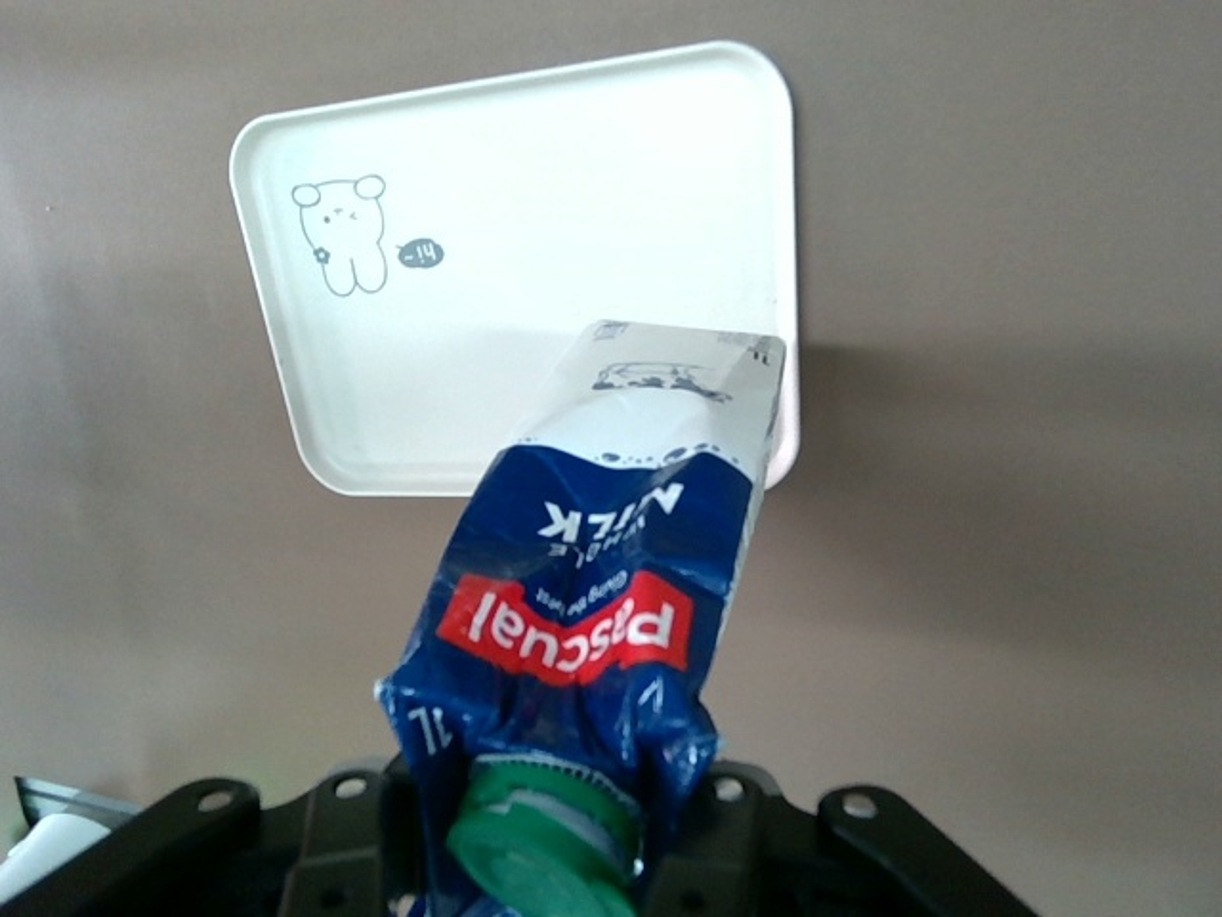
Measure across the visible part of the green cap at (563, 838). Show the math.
True size ≈ 2.9 cm
Edge pixels: (447, 838), (638, 838)
Apparent size = 638 - 447 = 191 px
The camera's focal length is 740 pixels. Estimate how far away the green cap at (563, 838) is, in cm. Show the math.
Distance from the camera = focal length * true size / apparent size = 740 * 2.9 / 191 = 11.2 cm
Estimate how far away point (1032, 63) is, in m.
0.31
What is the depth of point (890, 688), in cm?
42.9
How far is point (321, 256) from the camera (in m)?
0.43
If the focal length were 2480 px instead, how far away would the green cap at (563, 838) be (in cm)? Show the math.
Distance from the camera = focal length * true size / apparent size = 2480 * 2.9 / 191 = 37.7 cm
